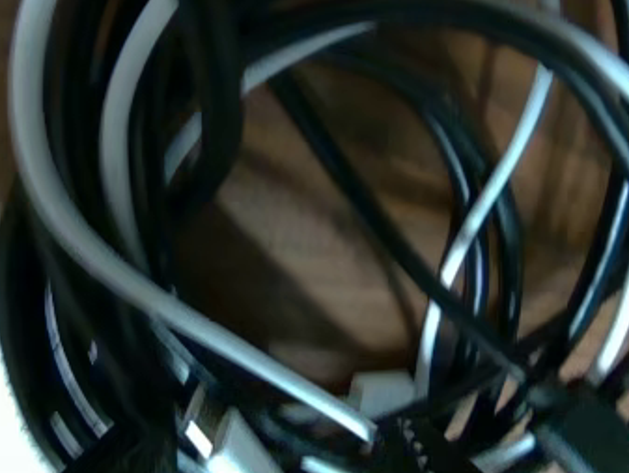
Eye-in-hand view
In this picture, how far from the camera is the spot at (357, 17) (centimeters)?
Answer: 8.5 cm.
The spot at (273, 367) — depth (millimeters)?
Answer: 95 mm.
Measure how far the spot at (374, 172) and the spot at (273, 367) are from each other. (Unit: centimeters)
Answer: 4.3 cm.
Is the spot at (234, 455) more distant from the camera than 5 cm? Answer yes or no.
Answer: Yes.
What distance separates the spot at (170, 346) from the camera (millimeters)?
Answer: 92 mm.
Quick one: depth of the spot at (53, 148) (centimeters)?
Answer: 7.6 cm.
